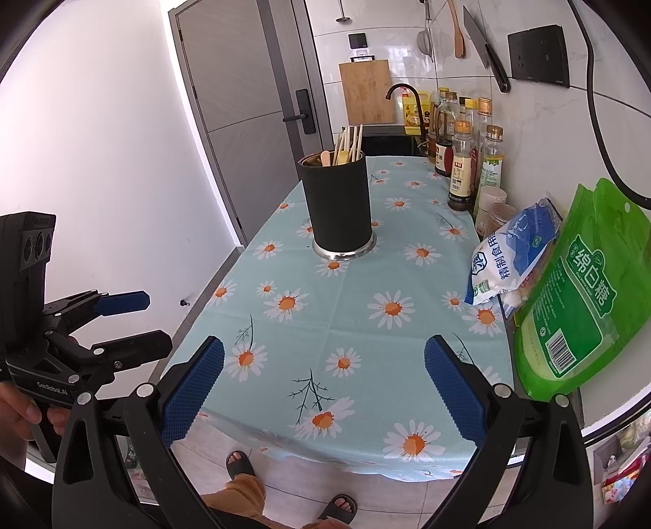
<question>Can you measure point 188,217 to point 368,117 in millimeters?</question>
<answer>1342</answer>
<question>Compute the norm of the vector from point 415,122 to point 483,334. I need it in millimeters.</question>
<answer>1157</answer>
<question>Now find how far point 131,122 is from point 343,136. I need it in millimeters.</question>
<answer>1453</answer>
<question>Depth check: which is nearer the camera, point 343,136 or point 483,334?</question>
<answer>point 483,334</answer>
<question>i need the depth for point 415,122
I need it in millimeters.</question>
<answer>1036</answer>
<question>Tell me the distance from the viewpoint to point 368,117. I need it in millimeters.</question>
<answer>1137</answer>
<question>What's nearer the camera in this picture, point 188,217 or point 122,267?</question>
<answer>point 122,267</answer>
